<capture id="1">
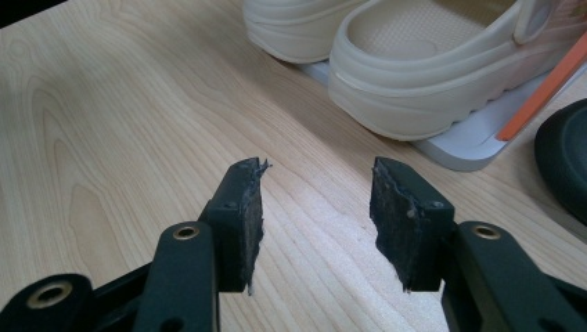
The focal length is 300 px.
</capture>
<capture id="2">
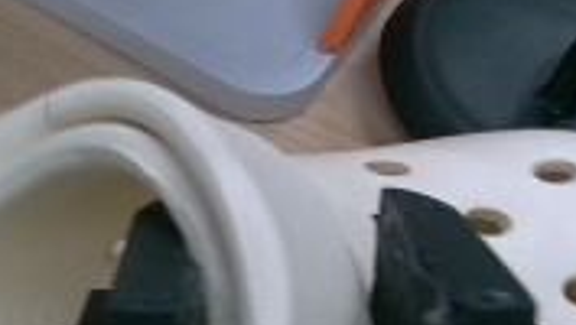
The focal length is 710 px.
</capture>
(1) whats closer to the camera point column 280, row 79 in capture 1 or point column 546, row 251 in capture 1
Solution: Point column 546, row 251 in capture 1.
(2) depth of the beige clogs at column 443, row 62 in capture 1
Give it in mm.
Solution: About 149 mm.
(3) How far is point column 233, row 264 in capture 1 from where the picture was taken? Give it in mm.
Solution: About 76 mm.
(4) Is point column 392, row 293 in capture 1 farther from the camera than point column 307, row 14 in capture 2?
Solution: No.
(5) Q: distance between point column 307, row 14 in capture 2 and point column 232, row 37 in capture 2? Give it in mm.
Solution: About 28 mm.
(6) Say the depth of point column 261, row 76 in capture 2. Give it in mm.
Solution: About 216 mm.
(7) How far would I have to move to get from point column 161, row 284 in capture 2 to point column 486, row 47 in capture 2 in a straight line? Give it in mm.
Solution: About 177 mm.
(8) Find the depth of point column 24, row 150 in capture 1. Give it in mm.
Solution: About 246 mm.
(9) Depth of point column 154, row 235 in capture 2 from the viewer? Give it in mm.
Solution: About 88 mm.
